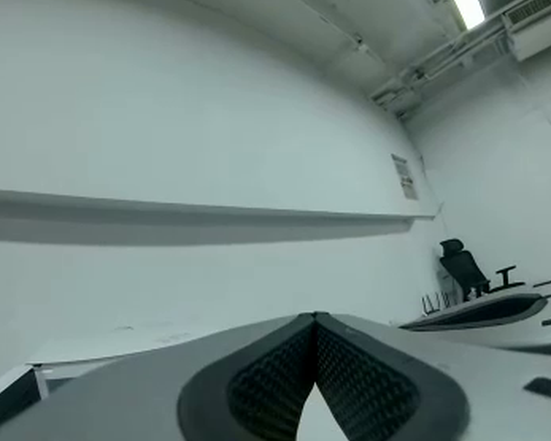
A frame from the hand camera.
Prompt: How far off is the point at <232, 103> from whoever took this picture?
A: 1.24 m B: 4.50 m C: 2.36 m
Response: A

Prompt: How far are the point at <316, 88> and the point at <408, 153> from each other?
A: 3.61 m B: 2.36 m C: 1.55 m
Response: C

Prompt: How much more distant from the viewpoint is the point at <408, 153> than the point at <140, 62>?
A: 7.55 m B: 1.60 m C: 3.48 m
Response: B

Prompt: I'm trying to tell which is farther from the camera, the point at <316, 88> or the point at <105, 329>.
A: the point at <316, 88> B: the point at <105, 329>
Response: A

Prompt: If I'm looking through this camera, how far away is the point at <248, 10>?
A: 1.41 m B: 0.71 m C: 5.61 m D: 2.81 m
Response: A

